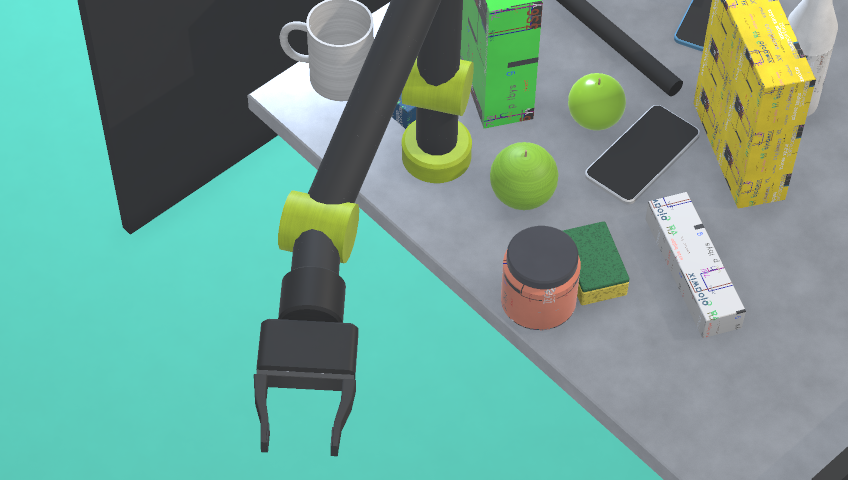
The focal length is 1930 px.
The depth at the box near x=695, y=265 is 2.21 meters.
The depth at the sponge near x=598, y=264 is 2.21 meters.
The depth at the mug near x=334, y=45 is 2.32 meters.
The depth at the spot at x=464, y=189 is 2.32 meters.
The depth at the spot at x=235, y=272 is 3.02 meters.
The depth at the spot at x=428, y=101 is 2.21 meters.
